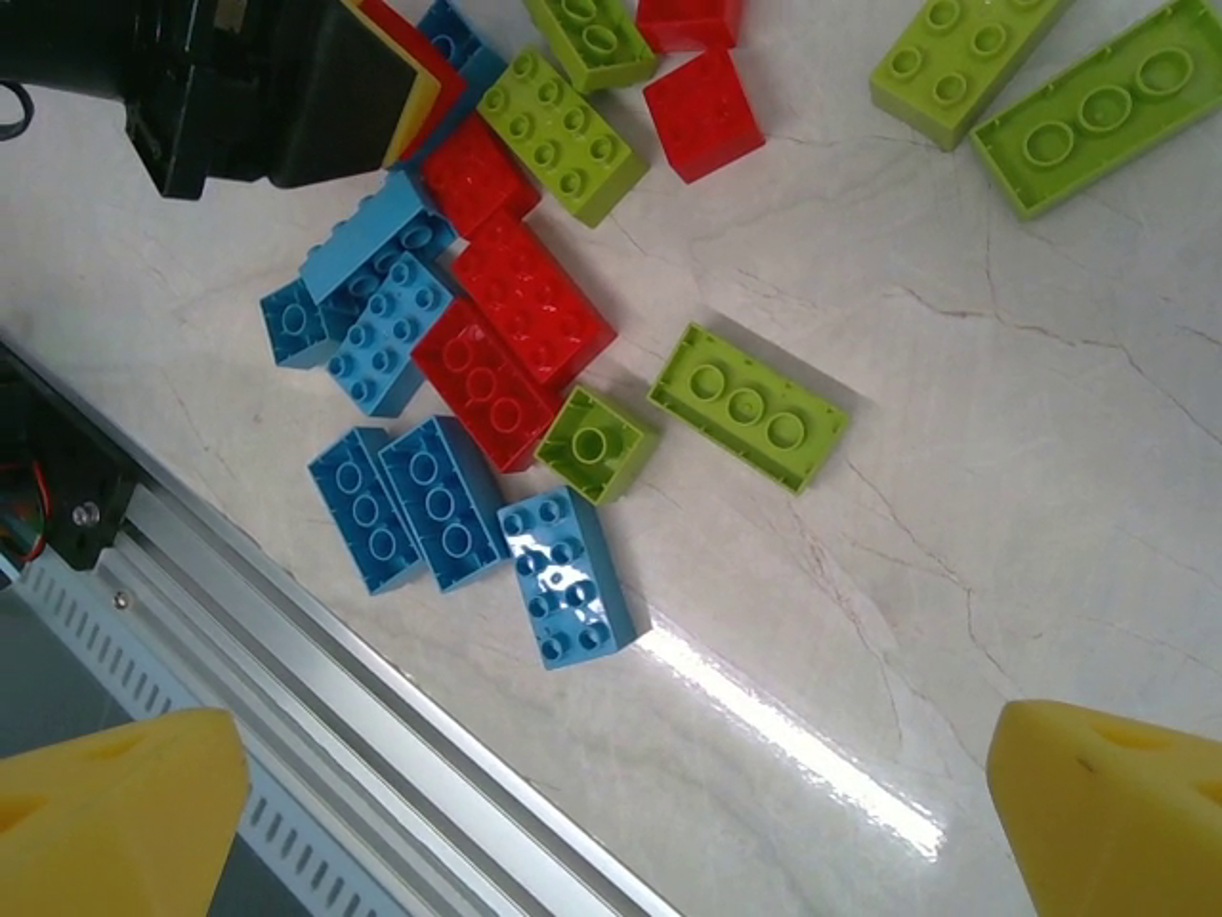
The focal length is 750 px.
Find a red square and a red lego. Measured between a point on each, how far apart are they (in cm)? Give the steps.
Red square: pixel (472, 180), depth ~ 29.2 cm
Red lego: pixel (697, 104), depth ~ 25.4 cm
Difference across the image ~ 8.4 cm
Depth difference = 29.2 - 25.4 = 3.8 cm
Straight-line distance = sqrt(difference across the image**2 + depth difference**2) = sqrt(8.4**2 + 3.8**2) = 9.2 cm
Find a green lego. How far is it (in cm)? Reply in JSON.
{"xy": [1152, 81], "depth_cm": 21.2}
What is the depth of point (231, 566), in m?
0.370
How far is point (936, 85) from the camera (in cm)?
22.3
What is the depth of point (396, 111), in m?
0.243
